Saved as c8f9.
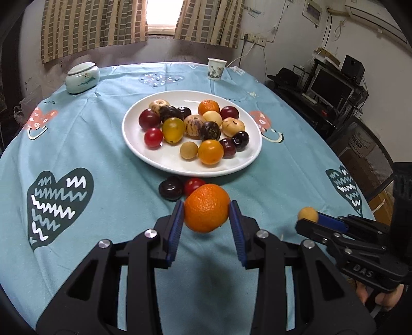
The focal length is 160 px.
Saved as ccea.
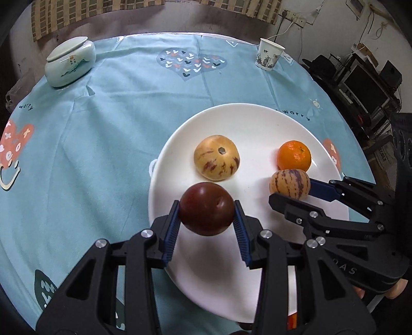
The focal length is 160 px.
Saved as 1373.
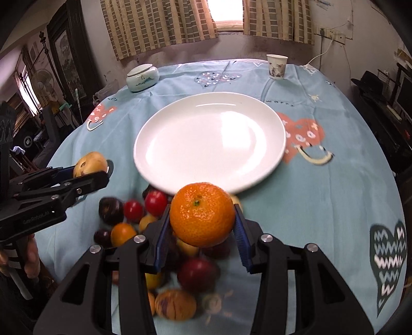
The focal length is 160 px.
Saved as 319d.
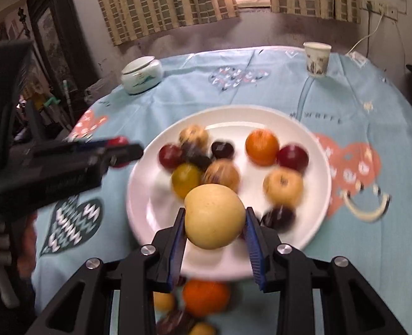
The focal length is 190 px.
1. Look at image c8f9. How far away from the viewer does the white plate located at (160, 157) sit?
Around 0.237 m.
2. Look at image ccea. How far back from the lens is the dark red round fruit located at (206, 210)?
Around 0.096 m.
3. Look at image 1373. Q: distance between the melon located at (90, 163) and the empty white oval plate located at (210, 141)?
Around 0.194 m.
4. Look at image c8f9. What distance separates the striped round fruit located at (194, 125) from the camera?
Around 0.258 m.
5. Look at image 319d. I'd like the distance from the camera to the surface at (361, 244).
Around 0.151 m.
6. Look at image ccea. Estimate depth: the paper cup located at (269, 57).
Around 0.325 m.
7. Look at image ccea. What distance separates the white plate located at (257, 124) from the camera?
Around 0.204 m.
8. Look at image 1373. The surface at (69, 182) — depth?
Around 0.105 m.
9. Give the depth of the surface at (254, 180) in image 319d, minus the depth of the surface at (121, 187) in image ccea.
0.093 m.
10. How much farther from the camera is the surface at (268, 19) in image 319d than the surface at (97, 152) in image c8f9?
0.558 m.
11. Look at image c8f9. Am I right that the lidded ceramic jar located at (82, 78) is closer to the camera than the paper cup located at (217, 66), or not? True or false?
True.
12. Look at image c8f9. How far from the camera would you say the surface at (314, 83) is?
Around 1.139 m.
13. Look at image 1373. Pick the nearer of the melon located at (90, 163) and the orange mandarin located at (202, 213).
The orange mandarin.
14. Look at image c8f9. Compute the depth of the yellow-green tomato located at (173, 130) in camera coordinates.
Around 0.243 m.
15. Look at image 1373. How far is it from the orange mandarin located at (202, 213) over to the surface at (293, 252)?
Around 0.057 m.
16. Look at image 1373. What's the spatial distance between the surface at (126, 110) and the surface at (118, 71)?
Around 1.233 m.
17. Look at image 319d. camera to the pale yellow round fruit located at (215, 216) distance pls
Around 0.101 m.
